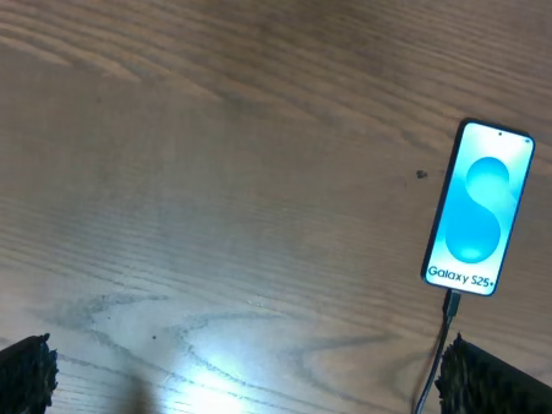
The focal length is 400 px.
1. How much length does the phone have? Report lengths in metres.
approx. 0.161 metres
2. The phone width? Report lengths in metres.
approx. 0.075 metres
